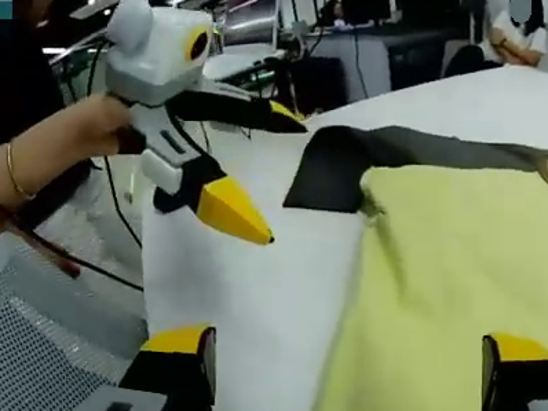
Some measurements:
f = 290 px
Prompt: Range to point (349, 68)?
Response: Roughly 213.6 centimeters.

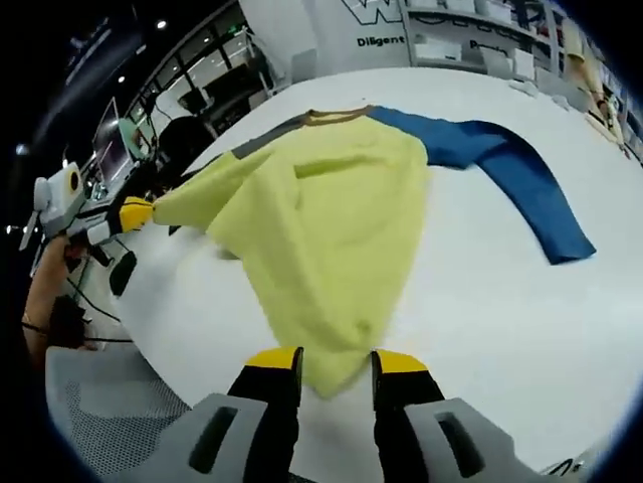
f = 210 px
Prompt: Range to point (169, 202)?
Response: Roughly 19.2 centimeters.

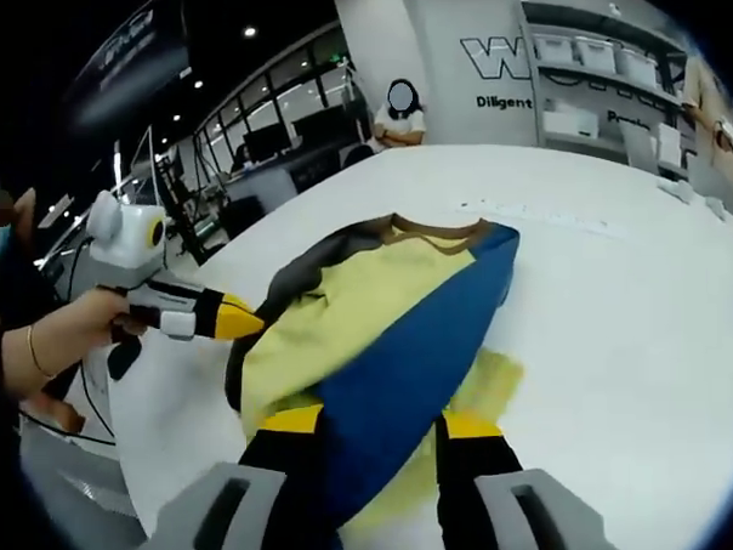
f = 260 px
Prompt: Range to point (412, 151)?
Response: Roughly 85.4 centimeters.

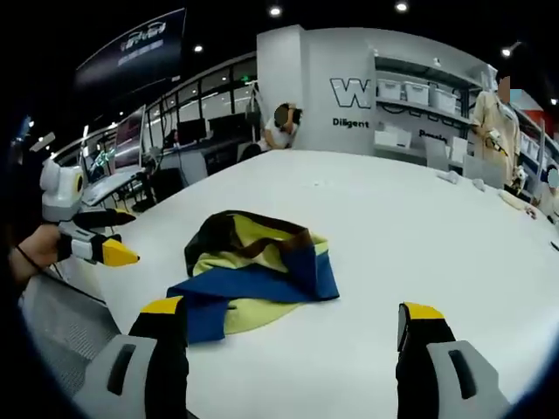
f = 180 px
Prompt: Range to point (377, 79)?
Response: Roughly 144.1 centimeters.

